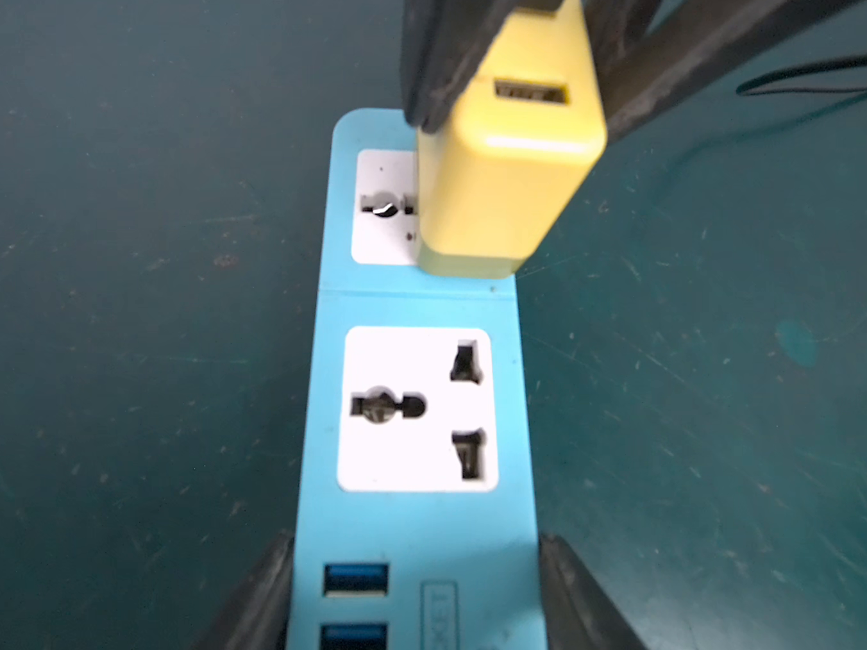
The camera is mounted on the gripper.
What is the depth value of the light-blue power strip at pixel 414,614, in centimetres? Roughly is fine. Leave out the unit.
8
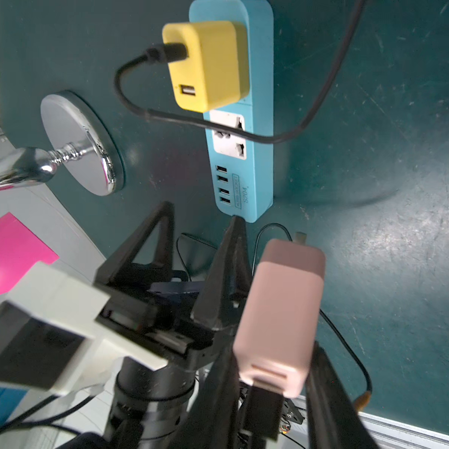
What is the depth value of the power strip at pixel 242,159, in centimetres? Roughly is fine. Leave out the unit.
20
